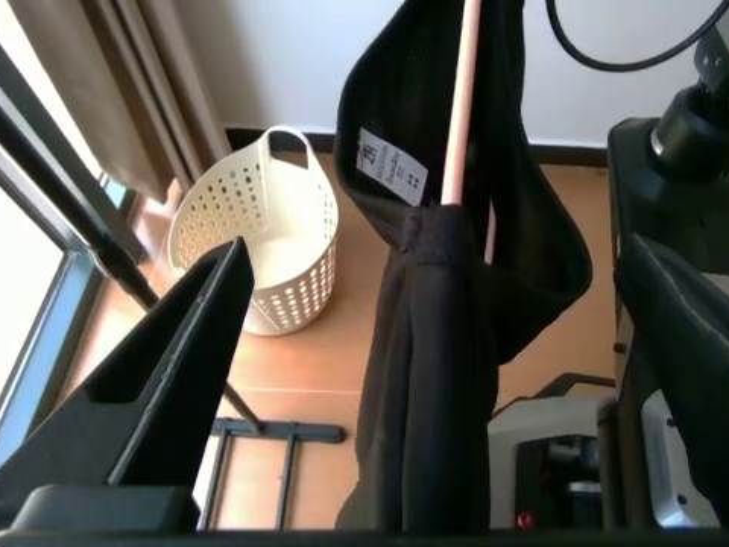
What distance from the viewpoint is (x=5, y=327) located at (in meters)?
1.250

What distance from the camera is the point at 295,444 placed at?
1190mm

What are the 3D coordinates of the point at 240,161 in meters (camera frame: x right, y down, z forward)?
(-0.309, -0.281, 1.261)

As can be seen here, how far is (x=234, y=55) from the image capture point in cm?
134.4

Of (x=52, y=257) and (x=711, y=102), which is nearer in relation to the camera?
(x=711, y=102)

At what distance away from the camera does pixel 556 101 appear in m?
1.414

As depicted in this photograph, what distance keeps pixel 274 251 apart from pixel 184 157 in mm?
365

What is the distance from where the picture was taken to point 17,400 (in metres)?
1.223

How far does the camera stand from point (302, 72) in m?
1.395

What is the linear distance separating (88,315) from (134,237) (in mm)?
243

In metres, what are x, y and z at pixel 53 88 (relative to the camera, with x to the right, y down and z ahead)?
(-0.699, -0.418, 1.154)

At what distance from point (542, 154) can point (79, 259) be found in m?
1.426

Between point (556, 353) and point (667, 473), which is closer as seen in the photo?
point (667, 473)

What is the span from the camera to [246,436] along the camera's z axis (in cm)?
120.9

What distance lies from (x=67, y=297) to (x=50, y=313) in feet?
0.186

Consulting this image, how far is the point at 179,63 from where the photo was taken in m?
1.231

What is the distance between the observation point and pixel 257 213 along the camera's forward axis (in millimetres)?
1363

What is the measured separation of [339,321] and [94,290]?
68.4 cm

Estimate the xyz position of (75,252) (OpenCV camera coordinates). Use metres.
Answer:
(-0.806, -0.057, 1.427)

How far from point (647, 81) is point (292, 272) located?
113.0 cm

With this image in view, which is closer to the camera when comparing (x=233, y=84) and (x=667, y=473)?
(x=667, y=473)
